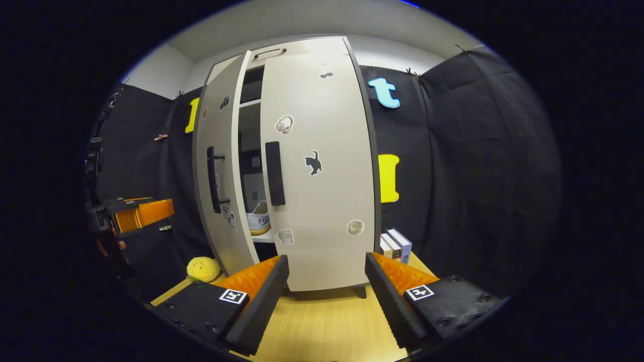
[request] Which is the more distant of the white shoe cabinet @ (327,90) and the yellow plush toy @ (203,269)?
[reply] the yellow plush toy
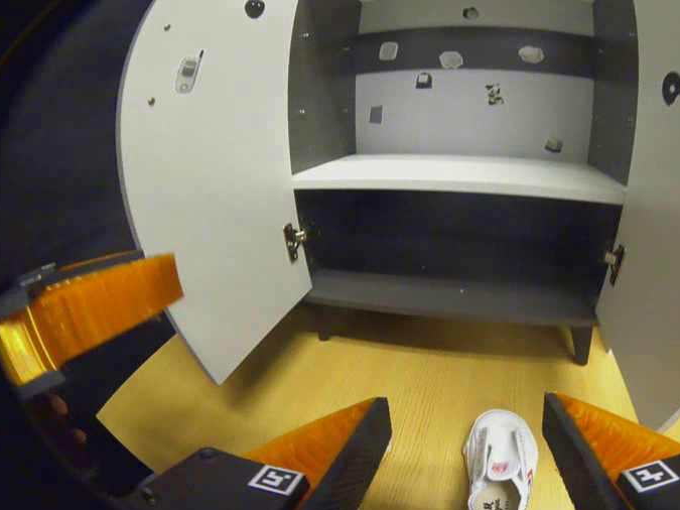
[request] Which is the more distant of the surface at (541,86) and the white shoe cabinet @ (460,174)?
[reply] the surface at (541,86)
